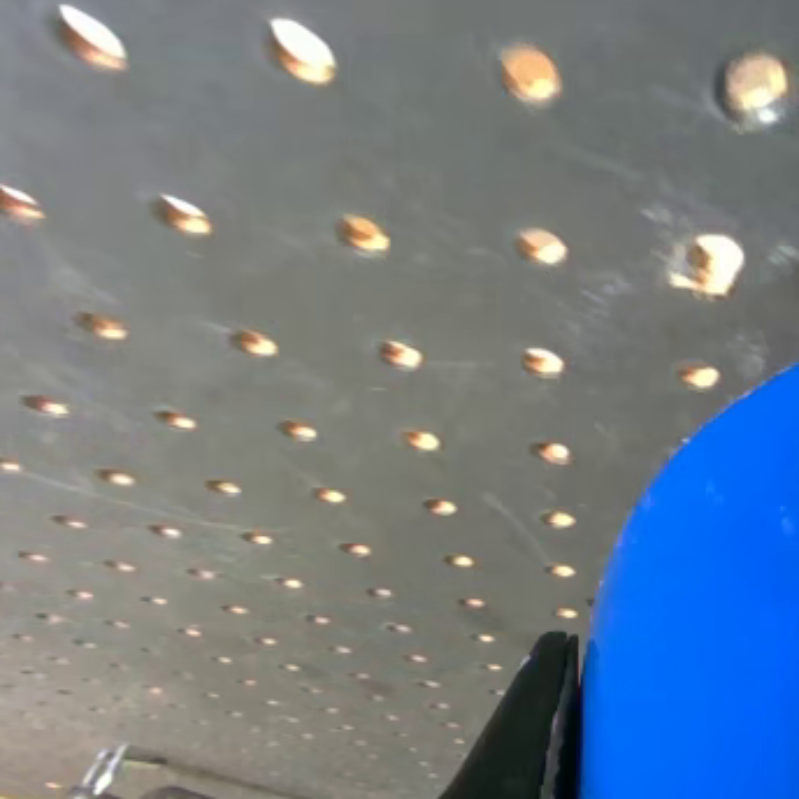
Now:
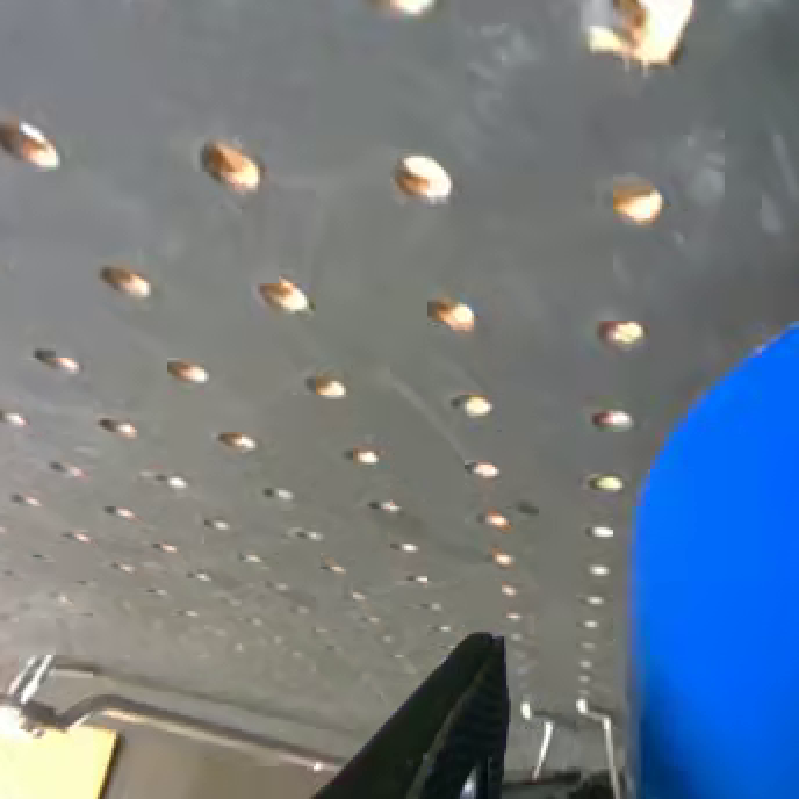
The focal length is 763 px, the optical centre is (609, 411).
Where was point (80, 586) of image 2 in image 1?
[175, 678]
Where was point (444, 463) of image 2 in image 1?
[528, 565]
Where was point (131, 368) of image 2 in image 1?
[279, 492]
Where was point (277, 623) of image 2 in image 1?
[350, 711]
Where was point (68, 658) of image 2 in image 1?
[140, 749]
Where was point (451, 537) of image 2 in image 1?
[525, 628]
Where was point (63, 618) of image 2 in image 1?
[148, 710]
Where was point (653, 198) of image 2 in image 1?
[712, 372]
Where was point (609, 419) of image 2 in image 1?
hidden
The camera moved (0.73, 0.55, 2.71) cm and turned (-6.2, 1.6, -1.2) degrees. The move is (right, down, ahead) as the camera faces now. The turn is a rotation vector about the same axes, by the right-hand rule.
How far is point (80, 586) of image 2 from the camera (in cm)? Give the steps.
Match in image 1: (175, 678)
Lens distortion: small
With the camera's turn undone = (175, 678) rotated by (6.2, -1.6, 1.2) degrees = (156, 583)
Shift in x = 156 − 80 = 76 px
Pixels from centre = 156 − 609 = -453 px
Depth = (focal length × move right − pixels from centre × move ahead) ÷ shift = (763 × 0.73 − (-453) × 2.71) ÷ 76 = (556.99 − (-1227.63)) ÷ 76 = 1784.62 ÷ 76 = 23.5 cm
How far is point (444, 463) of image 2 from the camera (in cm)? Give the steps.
Match in image 1: (528, 565)
Lens distortion: small
With the camera's turn undone = (528, 565) rotated by (6.2, -1.6, 1.2) degrees = (505, 479)
Shift in x = 505 − 444 = 61 px
Pixels from centre = 505 − 609 = -104 px
Depth = (focal length × move right − pixels from centre × move ahead) ÷ shift = (763 × 0.73 − (-104) × 2.71) ÷ 61 = (556.99 − (-281.84)) ÷ 61 = 838.83 ÷ 61 = 13.8 cm
